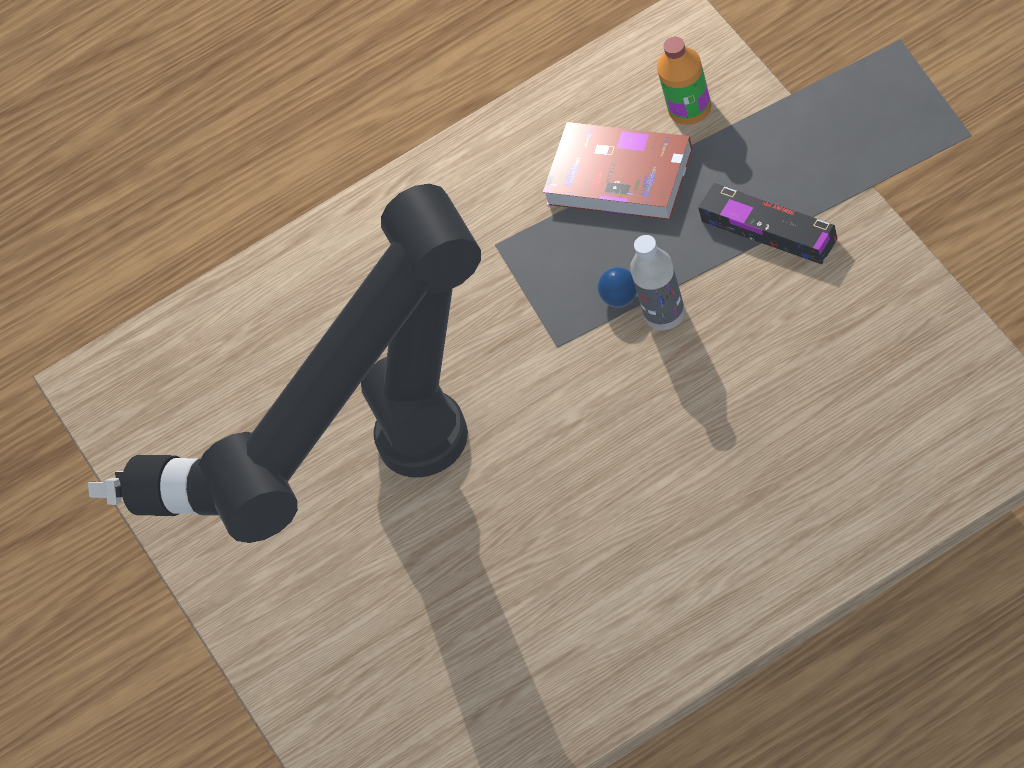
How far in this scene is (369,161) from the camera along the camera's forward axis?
19.945 feet

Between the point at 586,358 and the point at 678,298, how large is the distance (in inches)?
6.09

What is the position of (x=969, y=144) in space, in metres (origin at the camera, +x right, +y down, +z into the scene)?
(0.761, -0.399, 5.843)

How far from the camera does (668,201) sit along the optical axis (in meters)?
4.98

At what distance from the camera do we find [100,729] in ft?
18.21

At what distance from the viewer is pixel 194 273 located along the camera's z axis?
19.751ft

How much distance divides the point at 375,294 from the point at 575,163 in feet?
2.05

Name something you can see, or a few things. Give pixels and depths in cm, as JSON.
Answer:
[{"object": "bottle", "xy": [683, 83], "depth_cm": 500.2}, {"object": "book", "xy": [618, 170], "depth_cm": 501.8}]

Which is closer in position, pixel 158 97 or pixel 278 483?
pixel 278 483

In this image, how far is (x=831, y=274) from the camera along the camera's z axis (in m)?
4.88

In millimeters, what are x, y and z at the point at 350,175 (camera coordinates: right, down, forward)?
(-279, -361, 6071)

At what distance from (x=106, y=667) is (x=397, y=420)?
1089 millimetres

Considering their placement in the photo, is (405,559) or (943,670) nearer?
(405,559)

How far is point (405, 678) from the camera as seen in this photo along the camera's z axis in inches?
183.56

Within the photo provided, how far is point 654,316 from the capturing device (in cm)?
486.4

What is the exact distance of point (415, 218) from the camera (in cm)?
451.7

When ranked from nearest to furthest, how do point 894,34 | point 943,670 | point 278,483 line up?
point 278,483 → point 943,670 → point 894,34

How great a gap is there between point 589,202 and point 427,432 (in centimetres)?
46.6
